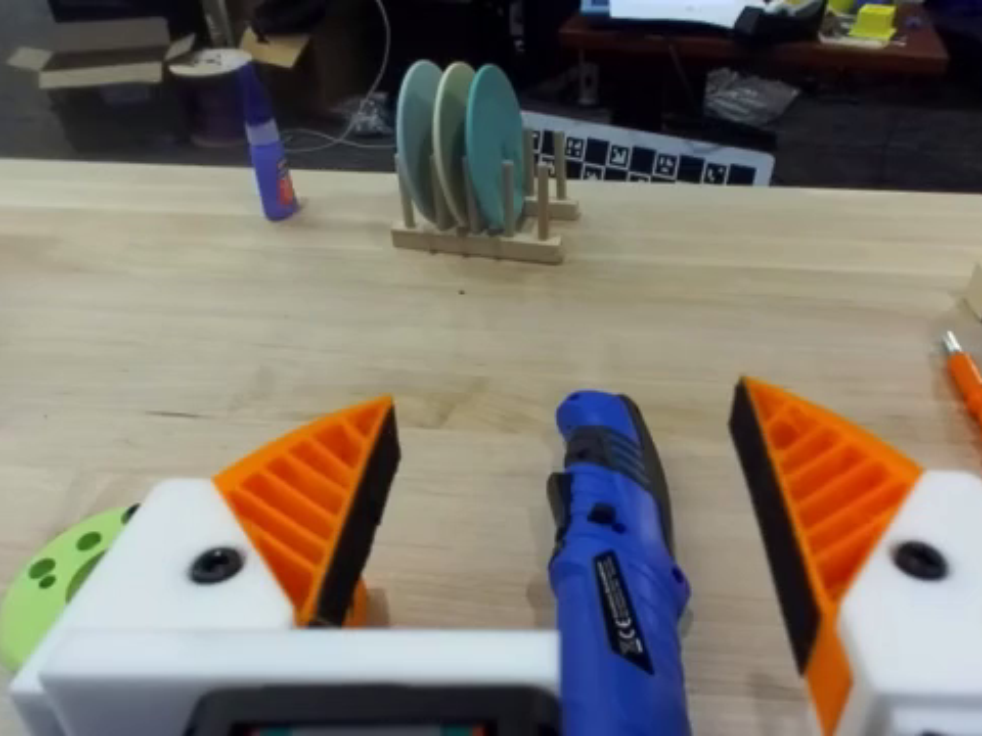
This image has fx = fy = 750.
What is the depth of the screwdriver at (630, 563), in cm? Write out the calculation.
True span ≈ 5.1 cm
Edges: (549, 563), (676, 563)
Span in pixels = 676 − 549 = 127 px
Depth = focal length × true span / span in pixels = 750 × 5.1 / 127 = 30.1 cm
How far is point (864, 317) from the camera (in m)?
0.49
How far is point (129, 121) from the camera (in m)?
2.98
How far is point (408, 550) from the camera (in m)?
0.35
